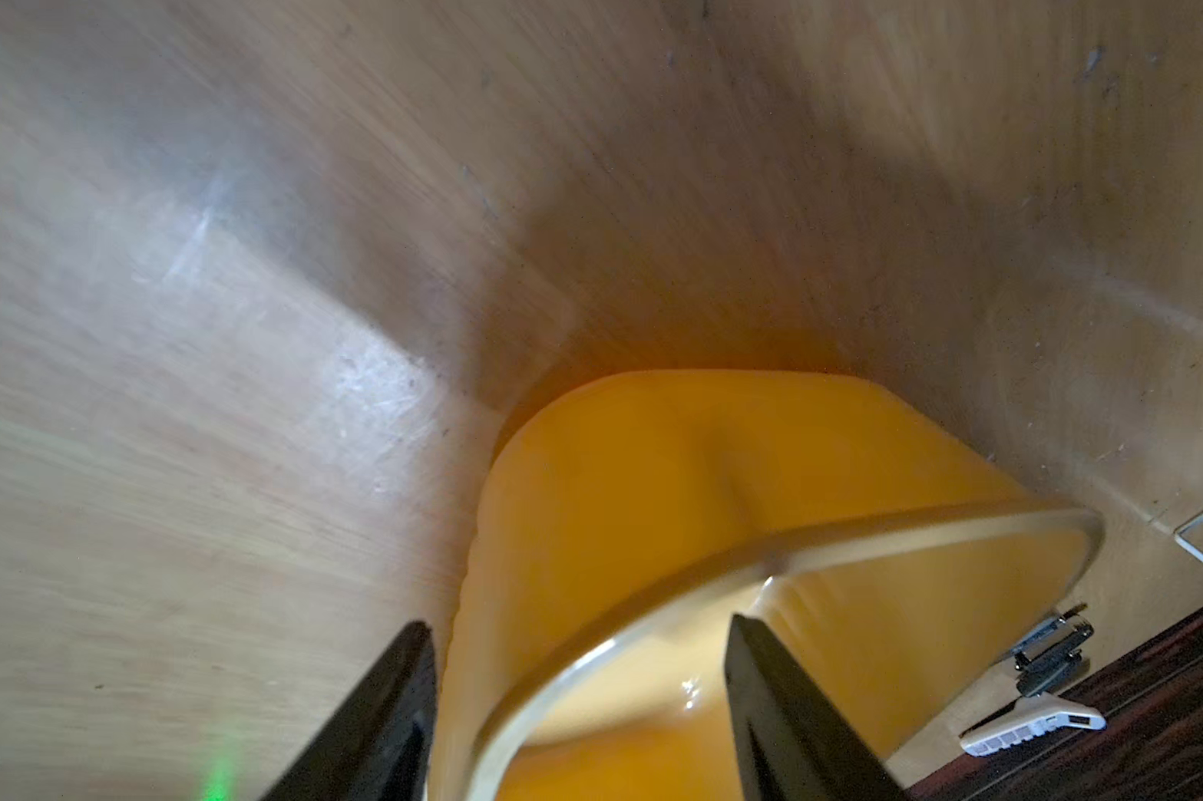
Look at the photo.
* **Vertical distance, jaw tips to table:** 5.7 cm
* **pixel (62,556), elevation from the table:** 0.0 cm
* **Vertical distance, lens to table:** 10.1 cm
